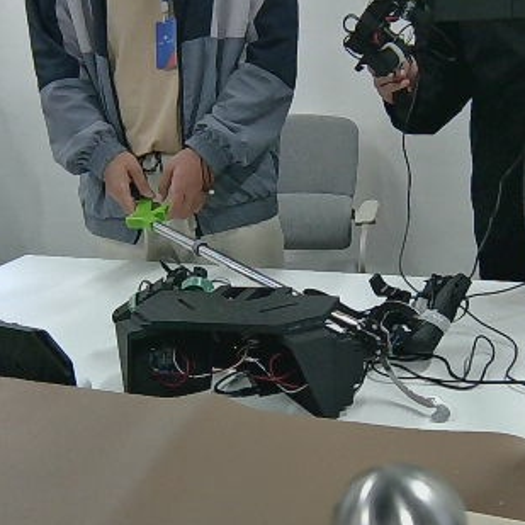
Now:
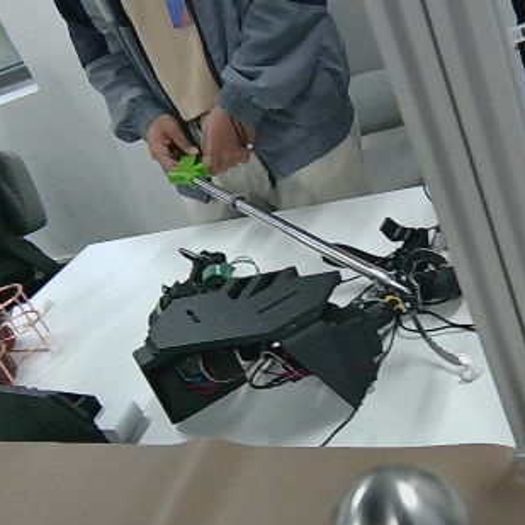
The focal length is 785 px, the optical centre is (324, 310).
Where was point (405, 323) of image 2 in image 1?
[377, 368]
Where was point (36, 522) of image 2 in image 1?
[5, 438]
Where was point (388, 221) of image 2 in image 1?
[376, 277]
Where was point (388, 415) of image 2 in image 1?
hidden
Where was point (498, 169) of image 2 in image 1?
out of view
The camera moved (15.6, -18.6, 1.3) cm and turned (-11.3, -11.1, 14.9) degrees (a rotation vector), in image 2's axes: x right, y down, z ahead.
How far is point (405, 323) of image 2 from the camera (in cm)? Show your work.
In image 1: (377, 368)
Lens distortion: small
With the camera's turn undone = (377, 368) rotated by (11.3, 11.1, -14.9) degrees = (527, 177)
Shift in y = 177 - 323 = -146 px
Pixels from centre = 177 - 310 = -133 px
Depth = (focal length * move down - pixels from centre * move ahead) / shift = (785 * (-18.6) - (-133) * 1.3) / (-146) = (-14601 - (-172.9)) / (-146) = -14428.1 / (-146) = 98.8 cm
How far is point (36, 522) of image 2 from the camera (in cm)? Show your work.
In image 1: (5, 438)
Lens distortion: small
With the camera's turn undone = (5, 438) rotated by (11.3, 11.1, -14.9) degrees = (195, 334)
Shift in y = 334 - 522 = -188 px
Pixels from centre = 334 - 310 = 24 px
Depth = (focal length * move down - pixels from centre * move ahead) / shift = (785 * (-18.6) - 24 * 1.3) / (-188) = (-14601 - 31.2) / (-188) = -14632.2 / (-188) = 77.8 cm
